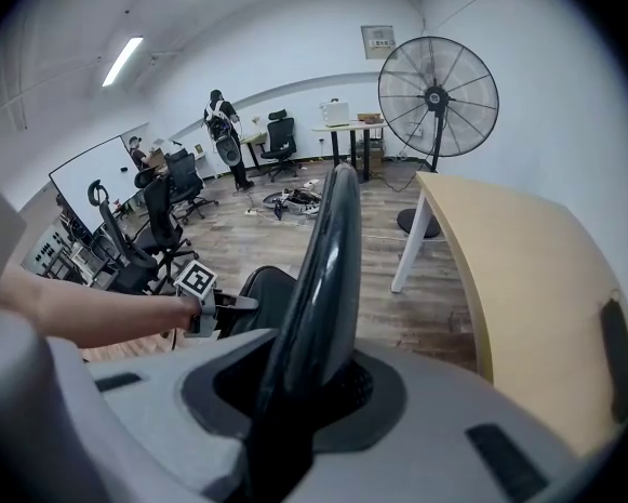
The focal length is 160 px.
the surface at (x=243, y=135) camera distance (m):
2.9
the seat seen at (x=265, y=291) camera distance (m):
0.4
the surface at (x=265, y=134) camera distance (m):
2.8
